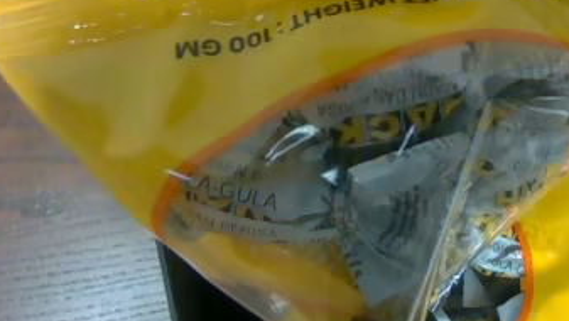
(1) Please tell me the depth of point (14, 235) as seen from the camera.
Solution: It's 24.7 cm away.
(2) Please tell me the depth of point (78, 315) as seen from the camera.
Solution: It's 25.5 cm away.
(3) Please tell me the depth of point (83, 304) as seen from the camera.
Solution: It's 25.4 cm away.
